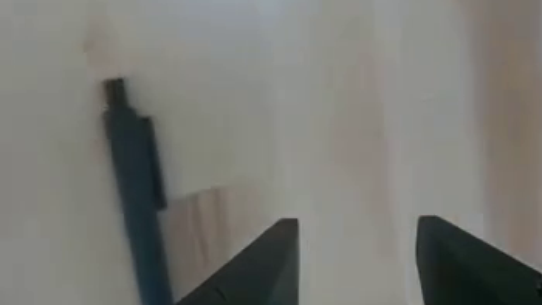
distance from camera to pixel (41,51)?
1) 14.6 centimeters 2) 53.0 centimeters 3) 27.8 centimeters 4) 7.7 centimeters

1

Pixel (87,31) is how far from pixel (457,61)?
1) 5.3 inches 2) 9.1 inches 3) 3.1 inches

1

